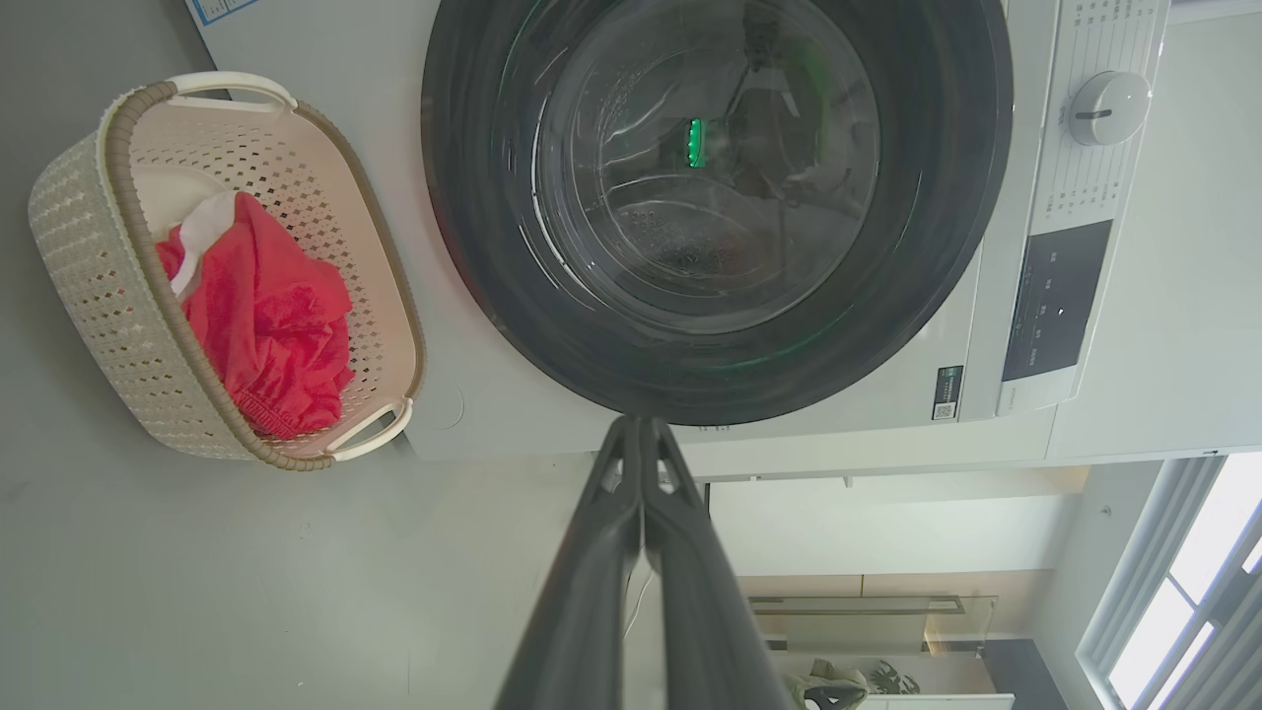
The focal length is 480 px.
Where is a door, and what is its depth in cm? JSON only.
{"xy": [720, 198], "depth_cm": 42.1}
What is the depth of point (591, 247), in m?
0.444
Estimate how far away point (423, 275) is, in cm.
47.5
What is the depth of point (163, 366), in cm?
26.4
